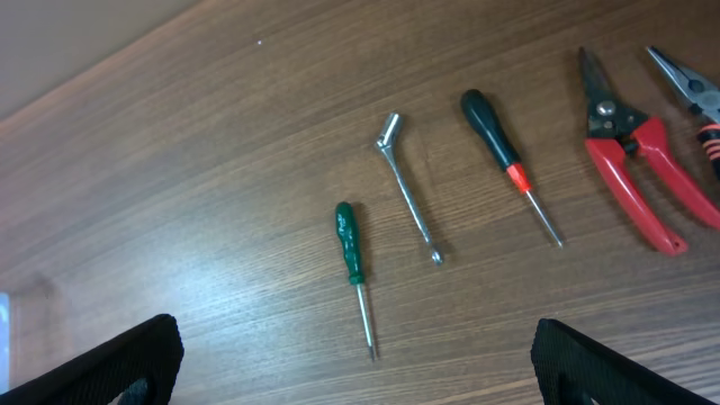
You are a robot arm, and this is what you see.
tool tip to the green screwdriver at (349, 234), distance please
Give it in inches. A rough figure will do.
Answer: 9 inches
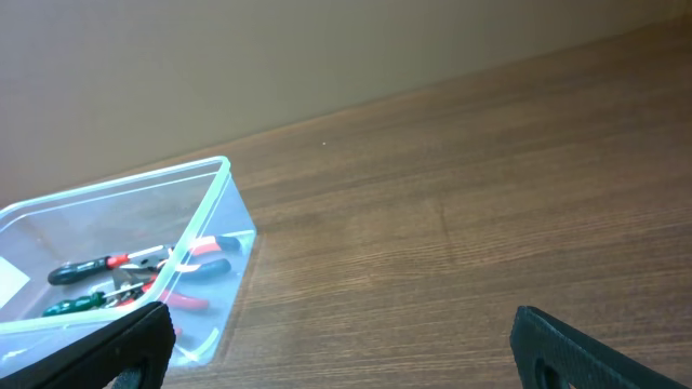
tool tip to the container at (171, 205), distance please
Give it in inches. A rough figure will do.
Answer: 14 inches
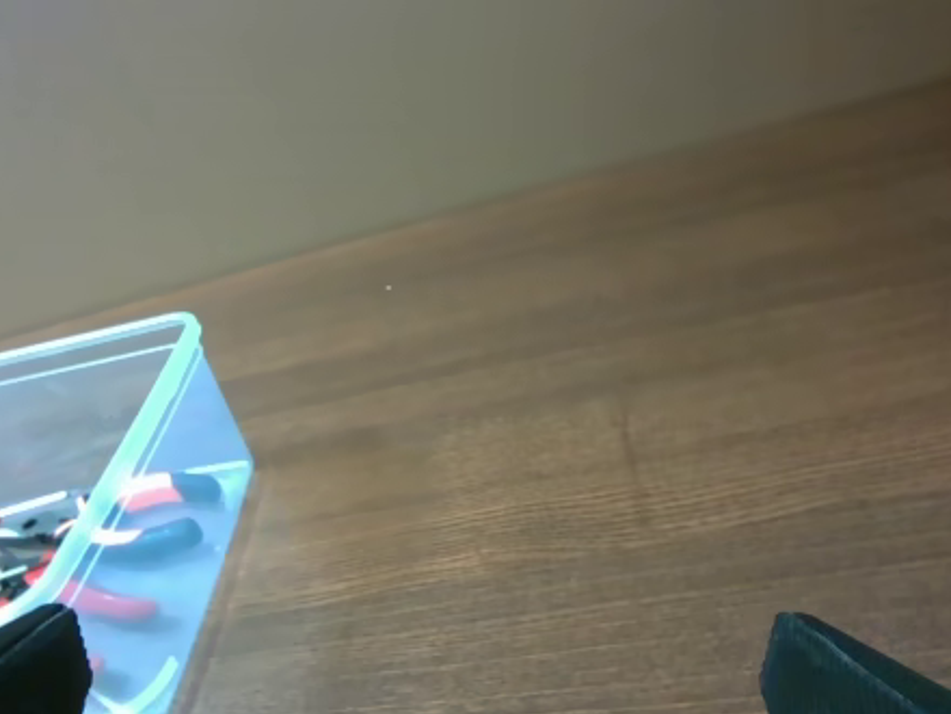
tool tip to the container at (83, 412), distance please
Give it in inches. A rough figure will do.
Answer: 14 inches
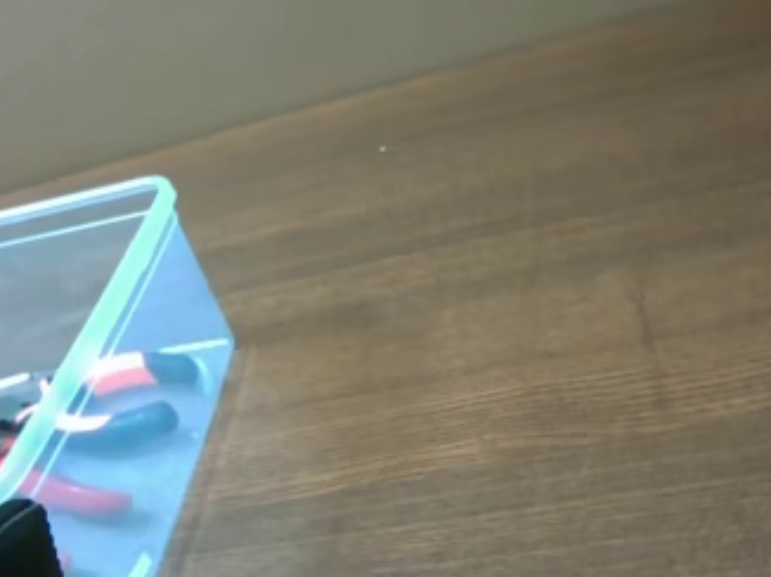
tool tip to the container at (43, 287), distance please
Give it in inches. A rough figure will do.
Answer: 14 inches
